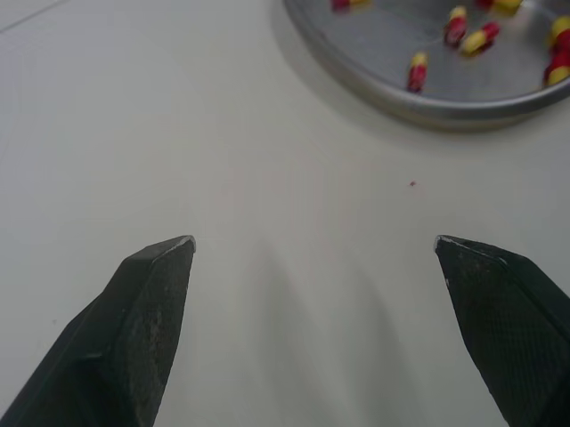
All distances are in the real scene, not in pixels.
Pixel 339,105 to pixel 362,351, how far? Answer in a sentence.
Taking depth into account, pixel 339,105 and pixel 362,351 are 11.8cm apart.
Can you tell how far pixel 334,357 is from the camera? Answer in a sentence.
Relative to the camera, pixel 334,357 sits at a depth of 13.5cm.
How far is pixel 472,356 away from pixel 363,151? Answer in a sentence.
The Euclidean distance from pixel 472,356 to pixel 363,151 measures 10.5cm.
Find the distance between pixel 335,293 and the camera. Answer in a sentence.
The camera's distance to pixel 335,293 comes out to 14.5cm.
